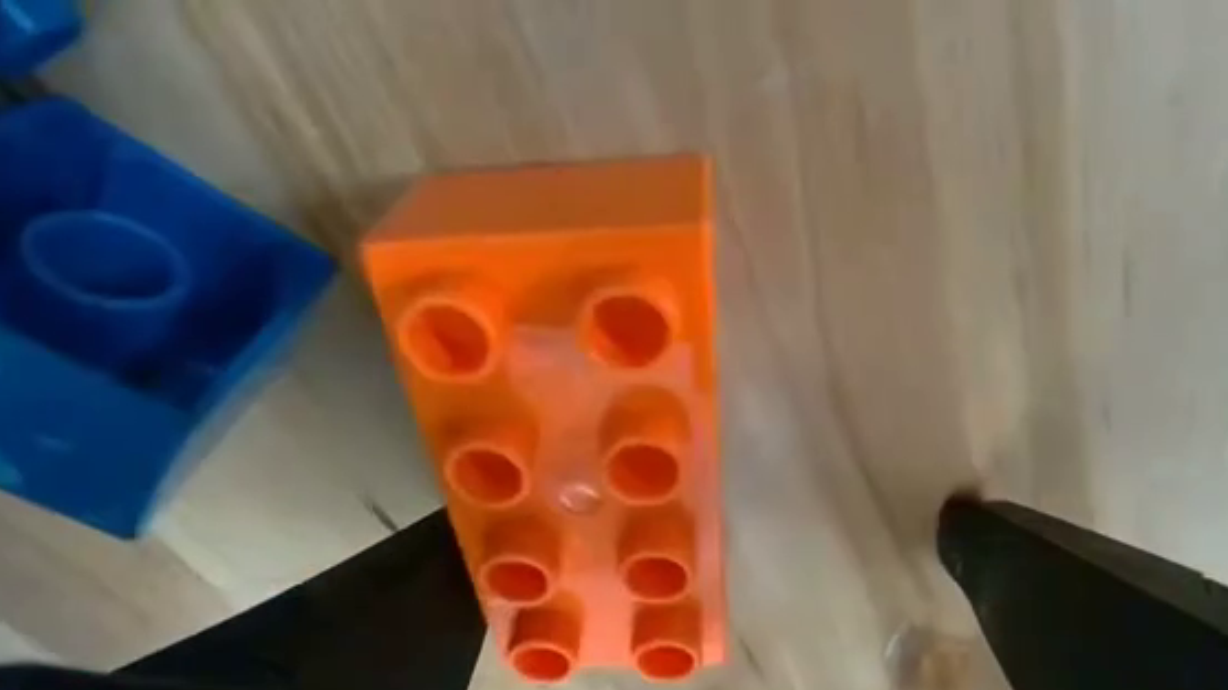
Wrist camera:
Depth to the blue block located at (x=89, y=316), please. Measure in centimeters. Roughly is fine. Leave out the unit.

7

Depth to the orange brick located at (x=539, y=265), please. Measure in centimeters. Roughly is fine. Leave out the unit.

7

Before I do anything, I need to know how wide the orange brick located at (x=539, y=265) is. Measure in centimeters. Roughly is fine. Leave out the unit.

3

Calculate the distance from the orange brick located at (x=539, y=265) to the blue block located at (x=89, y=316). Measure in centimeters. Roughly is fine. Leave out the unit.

4

